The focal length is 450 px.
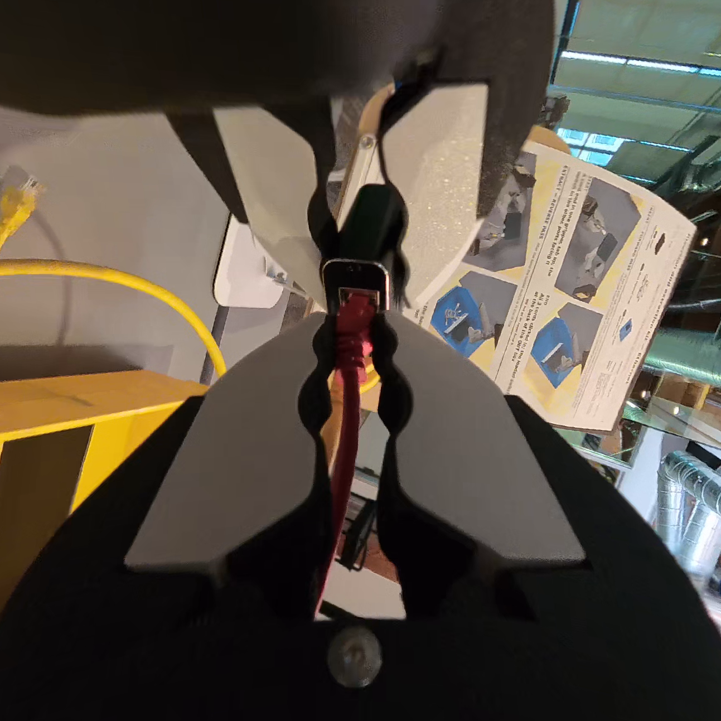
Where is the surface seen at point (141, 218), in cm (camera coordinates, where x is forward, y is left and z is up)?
(39.0, 19.3, 12.6)

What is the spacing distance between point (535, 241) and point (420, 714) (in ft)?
1.626

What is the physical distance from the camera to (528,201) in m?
0.469

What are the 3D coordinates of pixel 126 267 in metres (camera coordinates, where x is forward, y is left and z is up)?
(0.395, 0.208, 0.084)

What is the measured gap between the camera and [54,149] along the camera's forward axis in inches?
11.91

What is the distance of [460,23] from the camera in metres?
0.093

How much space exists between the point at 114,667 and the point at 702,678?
0.219 ft

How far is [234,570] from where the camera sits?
0.065 meters

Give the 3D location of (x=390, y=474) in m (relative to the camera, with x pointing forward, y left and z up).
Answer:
(0.078, -0.005, -0.019)

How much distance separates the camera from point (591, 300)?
19.99 inches

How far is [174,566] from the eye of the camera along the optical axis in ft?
0.212

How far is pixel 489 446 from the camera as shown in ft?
0.273

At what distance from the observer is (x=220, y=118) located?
11.6cm

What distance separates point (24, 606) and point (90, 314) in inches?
14.73

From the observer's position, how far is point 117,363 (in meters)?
0.423

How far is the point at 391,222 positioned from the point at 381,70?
0.393ft
